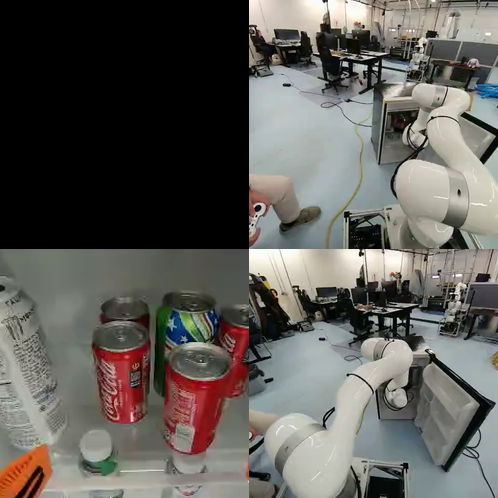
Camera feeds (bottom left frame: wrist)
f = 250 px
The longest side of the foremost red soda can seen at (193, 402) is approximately 11.3 cm.
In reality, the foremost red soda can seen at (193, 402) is 5.3 cm wide.
